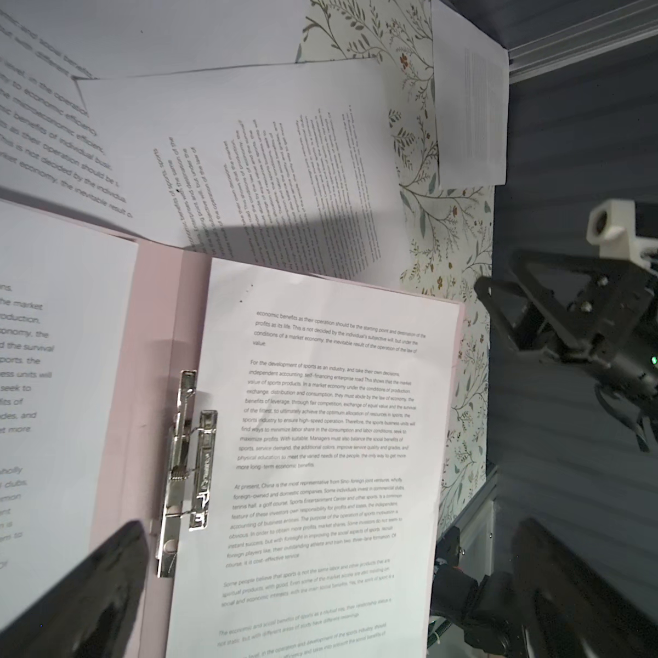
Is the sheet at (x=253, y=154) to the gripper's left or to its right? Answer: left
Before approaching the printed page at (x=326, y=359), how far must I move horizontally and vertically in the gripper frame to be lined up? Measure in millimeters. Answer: 1 mm right / 55 mm down
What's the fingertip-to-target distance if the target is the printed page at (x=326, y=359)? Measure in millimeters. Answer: roughly 185 mm
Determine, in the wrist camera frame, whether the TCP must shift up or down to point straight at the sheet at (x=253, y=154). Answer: up
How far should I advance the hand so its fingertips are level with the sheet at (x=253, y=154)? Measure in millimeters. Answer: roughly 243 mm
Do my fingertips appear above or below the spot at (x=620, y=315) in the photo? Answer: below
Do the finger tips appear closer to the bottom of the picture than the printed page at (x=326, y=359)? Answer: yes
